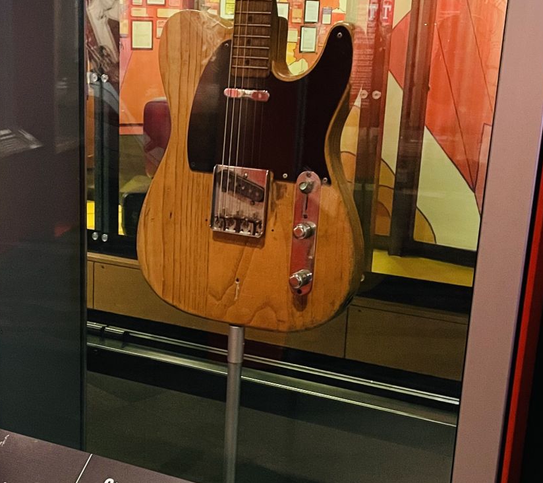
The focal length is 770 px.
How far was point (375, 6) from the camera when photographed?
4.10 ft

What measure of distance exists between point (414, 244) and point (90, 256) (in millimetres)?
577

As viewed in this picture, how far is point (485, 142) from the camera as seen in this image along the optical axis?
1222mm

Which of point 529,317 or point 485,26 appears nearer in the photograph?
point 529,317

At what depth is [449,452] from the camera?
114 cm

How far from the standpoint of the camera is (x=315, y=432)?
1373 millimetres

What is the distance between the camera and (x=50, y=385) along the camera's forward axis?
1.38 metres

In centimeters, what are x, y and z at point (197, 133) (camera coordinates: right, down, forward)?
(-11, -17, 120)

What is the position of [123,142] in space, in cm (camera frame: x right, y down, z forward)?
(-26, -18, 139)

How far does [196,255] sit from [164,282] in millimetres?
82

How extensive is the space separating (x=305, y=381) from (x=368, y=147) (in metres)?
0.44

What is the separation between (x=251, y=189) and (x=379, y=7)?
14.6 inches

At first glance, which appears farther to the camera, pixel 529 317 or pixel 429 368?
pixel 429 368

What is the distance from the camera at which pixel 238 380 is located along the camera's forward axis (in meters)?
1.35

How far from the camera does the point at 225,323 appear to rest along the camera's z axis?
52.6 inches

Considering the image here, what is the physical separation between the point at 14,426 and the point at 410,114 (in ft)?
2.75

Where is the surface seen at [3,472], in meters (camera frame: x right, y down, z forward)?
(-0.36, 0.31, 1.07)

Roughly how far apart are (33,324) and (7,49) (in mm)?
446

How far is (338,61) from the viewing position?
113 cm

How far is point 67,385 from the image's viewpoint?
142 centimetres

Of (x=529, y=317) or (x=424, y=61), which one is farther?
(x=424, y=61)

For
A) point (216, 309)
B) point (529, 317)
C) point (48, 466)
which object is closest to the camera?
point (529, 317)

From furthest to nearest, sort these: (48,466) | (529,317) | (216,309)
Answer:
(216,309) > (48,466) > (529,317)
